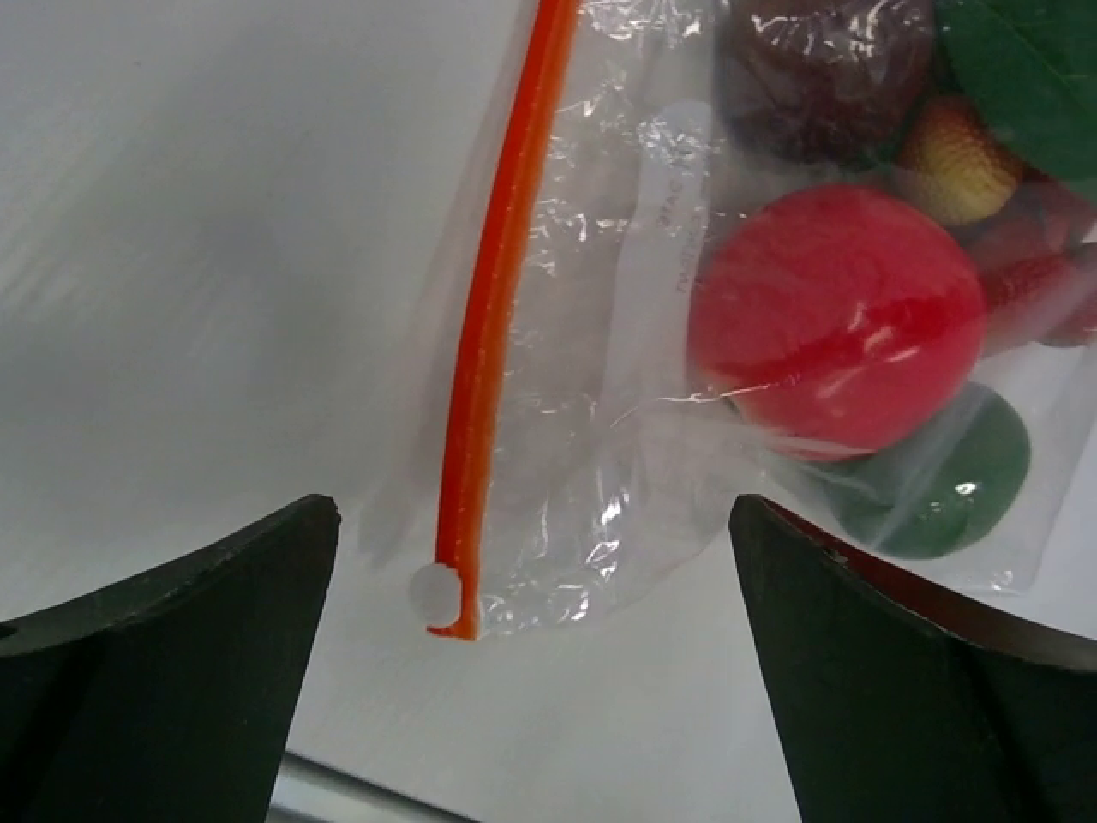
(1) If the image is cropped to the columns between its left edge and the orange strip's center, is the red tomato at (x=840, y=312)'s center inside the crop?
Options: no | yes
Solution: no
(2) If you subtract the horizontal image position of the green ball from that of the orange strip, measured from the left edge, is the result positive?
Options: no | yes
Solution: no
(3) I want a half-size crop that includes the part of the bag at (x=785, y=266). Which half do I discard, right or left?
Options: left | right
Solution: left
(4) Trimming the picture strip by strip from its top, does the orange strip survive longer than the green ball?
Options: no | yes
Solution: no
